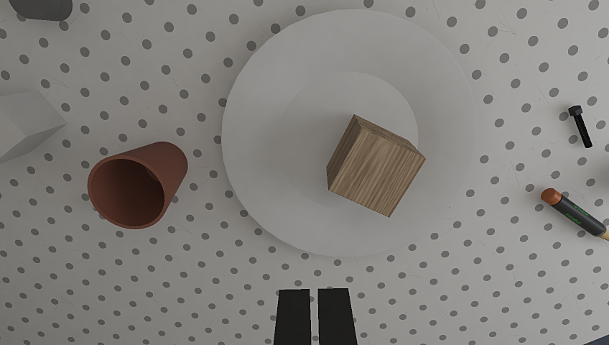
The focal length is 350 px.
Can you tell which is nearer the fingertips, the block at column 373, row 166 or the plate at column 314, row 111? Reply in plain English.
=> From the fingertips, the nearer of the block at column 373, row 166 and the plate is the block.
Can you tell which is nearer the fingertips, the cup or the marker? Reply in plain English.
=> From the fingertips, the nearer of the cup and the marker is the cup.
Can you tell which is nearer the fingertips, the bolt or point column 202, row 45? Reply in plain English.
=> From the fingertips, the nearer of the bolt and point column 202, row 45 is point column 202, row 45.
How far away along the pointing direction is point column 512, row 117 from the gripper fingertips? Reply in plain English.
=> Along the gripper's pointing direction, point column 512, row 117 lies ahead of the fingertips by 267 mm.
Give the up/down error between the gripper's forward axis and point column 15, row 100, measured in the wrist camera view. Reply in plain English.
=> In the gripper frame, the vertical correction needed to align with point column 15, row 100 is 6 mm up.
